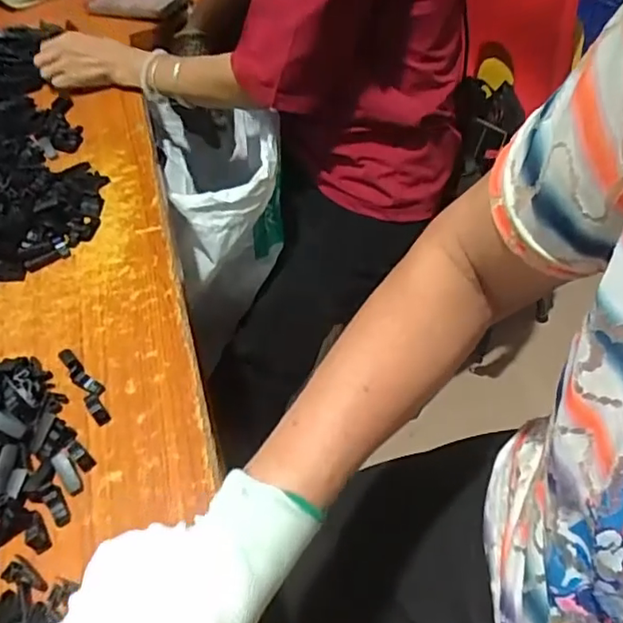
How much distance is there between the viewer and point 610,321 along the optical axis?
0.245 meters

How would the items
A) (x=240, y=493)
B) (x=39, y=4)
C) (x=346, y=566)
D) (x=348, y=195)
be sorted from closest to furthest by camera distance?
(x=240, y=493), (x=346, y=566), (x=348, y=195), (x=39, y=4)

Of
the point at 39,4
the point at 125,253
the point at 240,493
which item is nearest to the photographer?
the point at 240,493

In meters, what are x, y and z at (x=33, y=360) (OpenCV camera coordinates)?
(-0.228, 0.039, 0.516)

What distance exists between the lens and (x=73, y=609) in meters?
0.319

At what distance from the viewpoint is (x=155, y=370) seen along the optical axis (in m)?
0.501

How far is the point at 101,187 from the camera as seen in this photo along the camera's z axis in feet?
2.160

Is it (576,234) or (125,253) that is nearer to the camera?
(576,234)

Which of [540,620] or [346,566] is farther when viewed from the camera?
[346,566]

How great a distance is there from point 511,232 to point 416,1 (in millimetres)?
455

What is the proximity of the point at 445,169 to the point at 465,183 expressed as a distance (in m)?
0.087

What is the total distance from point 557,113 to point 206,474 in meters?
0.331

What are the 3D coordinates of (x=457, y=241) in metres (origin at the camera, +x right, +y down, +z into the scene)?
(0.092, -0.043, 0.357)

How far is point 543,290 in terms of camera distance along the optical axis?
1.200 feet

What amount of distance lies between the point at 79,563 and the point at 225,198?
40.0cm

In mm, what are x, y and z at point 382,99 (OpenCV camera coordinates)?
(85, -248, 671)

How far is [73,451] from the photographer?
45.9 cm

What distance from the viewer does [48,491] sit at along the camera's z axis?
1.446ft

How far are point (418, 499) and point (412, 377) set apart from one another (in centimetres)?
23.5

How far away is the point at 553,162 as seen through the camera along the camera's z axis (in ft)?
0.878

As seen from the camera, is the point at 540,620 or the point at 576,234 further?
the point at 540,620

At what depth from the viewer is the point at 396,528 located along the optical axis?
1.734ft

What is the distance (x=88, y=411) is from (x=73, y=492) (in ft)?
0.209
